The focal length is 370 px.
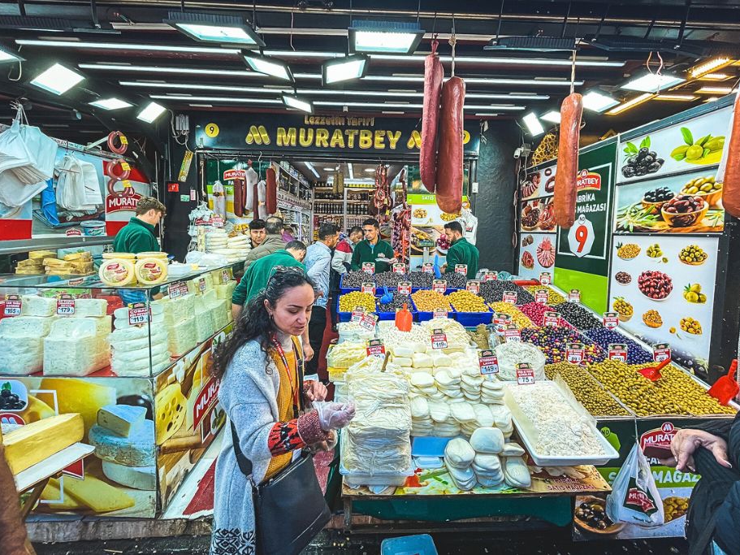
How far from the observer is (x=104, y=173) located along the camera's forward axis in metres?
6.97

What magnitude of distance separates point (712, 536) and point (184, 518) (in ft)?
10.1

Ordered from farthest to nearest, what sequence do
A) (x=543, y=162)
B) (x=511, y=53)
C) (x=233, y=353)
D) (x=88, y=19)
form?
1. (x=543, y=162)
2. (x=511, y=53)
3. (x=88, y=19)
4. (x=233, y=353)

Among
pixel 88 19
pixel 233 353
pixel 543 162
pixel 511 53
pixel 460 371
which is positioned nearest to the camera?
pixel 233 353

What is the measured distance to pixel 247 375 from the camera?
161 centimetres

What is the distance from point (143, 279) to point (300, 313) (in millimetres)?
1667

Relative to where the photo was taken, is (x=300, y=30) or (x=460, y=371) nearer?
(x=460, y=371)

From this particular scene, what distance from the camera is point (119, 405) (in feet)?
8.68

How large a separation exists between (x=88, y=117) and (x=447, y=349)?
750 cm

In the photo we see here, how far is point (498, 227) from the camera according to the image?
26.4 feet

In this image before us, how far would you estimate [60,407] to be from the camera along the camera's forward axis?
8.68ft

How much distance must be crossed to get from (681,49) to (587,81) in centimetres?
285

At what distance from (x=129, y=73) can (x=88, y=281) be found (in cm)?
426

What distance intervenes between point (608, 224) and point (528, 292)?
1.33 metres

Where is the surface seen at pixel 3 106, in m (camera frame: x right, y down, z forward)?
(-5.42, -2.54, 5.63)

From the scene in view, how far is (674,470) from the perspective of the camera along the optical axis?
8.58 feet

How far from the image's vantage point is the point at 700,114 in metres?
3.40

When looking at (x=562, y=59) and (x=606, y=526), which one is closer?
(x=606, y=526)

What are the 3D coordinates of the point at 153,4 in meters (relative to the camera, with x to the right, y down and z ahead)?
(-1.77, -2.24, 3.10)

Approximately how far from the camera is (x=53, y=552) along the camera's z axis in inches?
102

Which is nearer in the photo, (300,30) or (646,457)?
(646,457)

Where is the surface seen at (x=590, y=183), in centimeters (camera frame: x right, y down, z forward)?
(303, -129, 510)

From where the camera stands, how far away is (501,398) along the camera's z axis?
7.73ft
